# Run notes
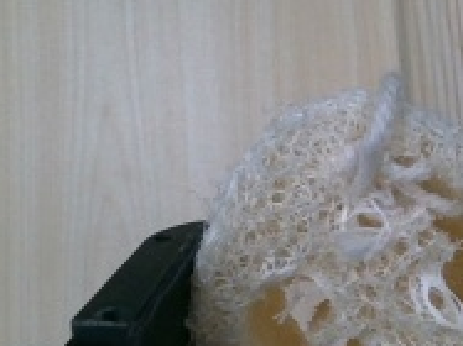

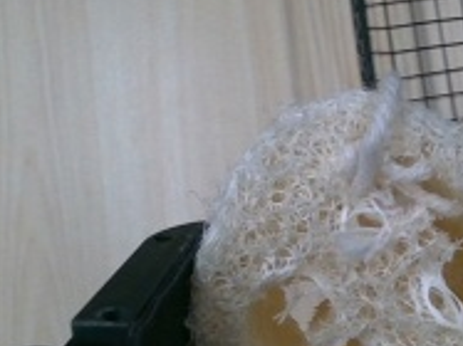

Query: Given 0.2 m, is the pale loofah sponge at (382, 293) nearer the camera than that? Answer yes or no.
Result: yes
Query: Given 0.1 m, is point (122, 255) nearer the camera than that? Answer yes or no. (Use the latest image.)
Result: no
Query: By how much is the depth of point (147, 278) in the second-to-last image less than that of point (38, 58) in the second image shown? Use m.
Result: 0.231 m
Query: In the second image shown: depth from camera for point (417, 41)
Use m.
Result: 0.262 m
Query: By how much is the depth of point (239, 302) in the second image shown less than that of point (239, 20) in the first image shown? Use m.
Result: 0.194 m
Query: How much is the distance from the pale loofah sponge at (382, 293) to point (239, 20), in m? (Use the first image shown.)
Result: 0.217 m
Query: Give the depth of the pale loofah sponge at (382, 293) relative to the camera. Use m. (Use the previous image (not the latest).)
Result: 0.066 m
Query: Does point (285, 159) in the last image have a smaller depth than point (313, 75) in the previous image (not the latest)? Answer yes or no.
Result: yes
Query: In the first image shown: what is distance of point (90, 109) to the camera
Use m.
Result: 0.273 m
